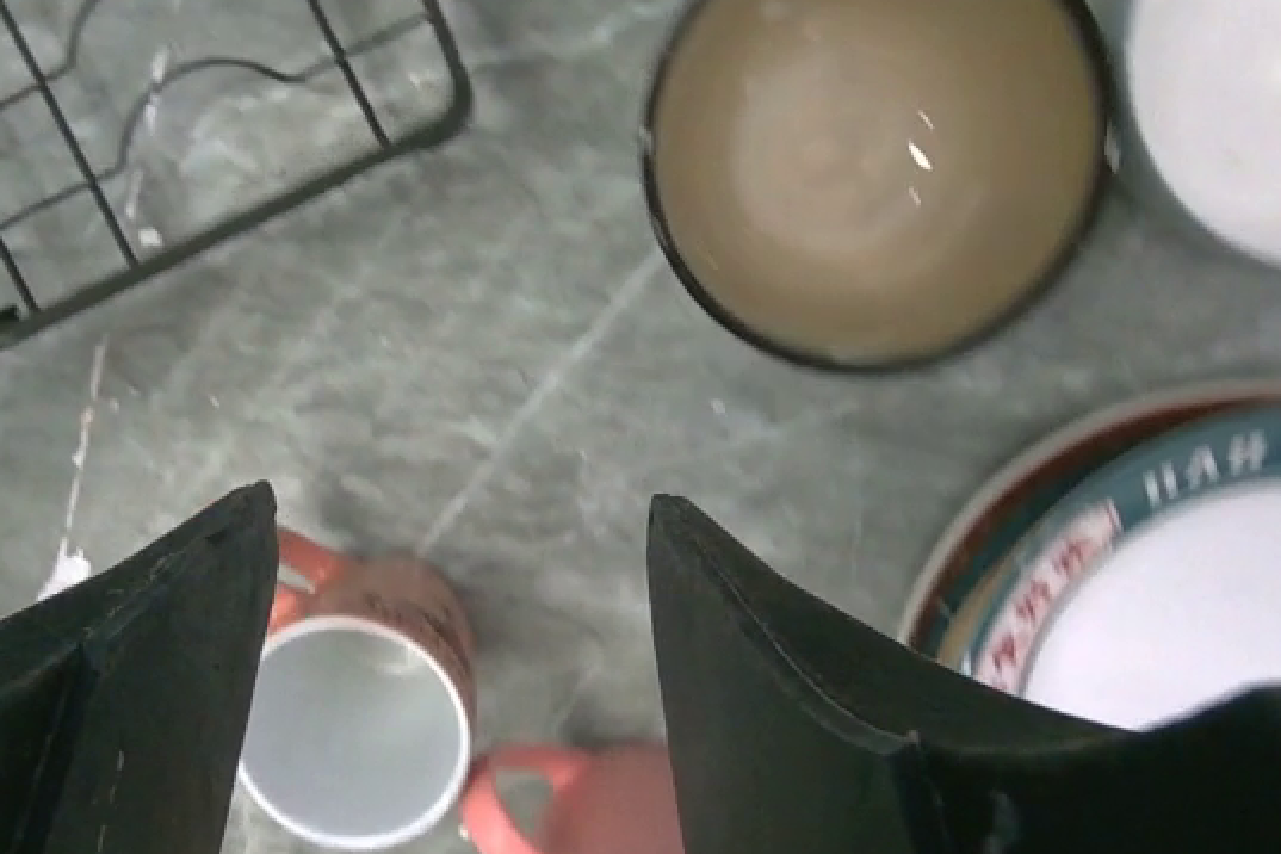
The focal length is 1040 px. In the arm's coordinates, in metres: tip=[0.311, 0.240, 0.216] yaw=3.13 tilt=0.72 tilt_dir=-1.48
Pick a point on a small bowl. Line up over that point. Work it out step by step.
Small bowl: pixel (874, 134)
Spot straight below the gripper: (539, 343)
Gap right in the picture ~ 0.106 m
Gap up in the picture ~ 0.067 m
Picture right, in the arm's axes = (cos(yaw), sin(yaw)) = (cos(3.13), sin(3.13)) = (-1.000, 0.012)
Picture up, in the arm's axes = (-sin(yaw), cos(yaw)) = (-0.012, -1.000)
Move = gap right * picture right + gap up * picture up = 0.106 * (-1.000, 0.012) + 0.067 * (-0.012, -1.000) = (-0.107, -0.066) m
Goal = tip + move = (0.311, 0.240) + (-0.107, -0.066) = (0.204, 0.174) m
Length of the move = sqrt((-0.107)**2 + (-0.066)**2) = 0.126 m
Lined up to begin with (within 0.02 m)? 0.126 >= 0.02, so no
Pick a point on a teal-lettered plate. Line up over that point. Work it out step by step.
Teal-lettered plate: pixel (1267, 552)
Spot straight below the gripper: (539, 343)
Gap right in the picture ~ 0.222 m
Gap up in the picture ~ -0.058 m
Picture right, in the arm's axes = (cos(yaw), sin(yaw)) = (cos(3.13), sin(3.13)) = (-1.000, 0.012)
Picture up, in the arm's axes = (-sin(yaw), cos(yaw)) = (-0.012, -1.000)
Move = gap right * picture right + gap up * picture up = 0.222 * (-1.000, 0.012) + (-0.058) * (-0.012, -1.000) = (-0.221, 0.061) m
Goal = tip + move = (0.311, 0.240) + (-0.221, 0.061) = (0.090, 0.301) m
Length of the move = sqrt((-0.221)**2 + 0.061**2) = 0.229 m
Lined up to begin with (within 0.02 m)? 0.229 >= 0.02, so no
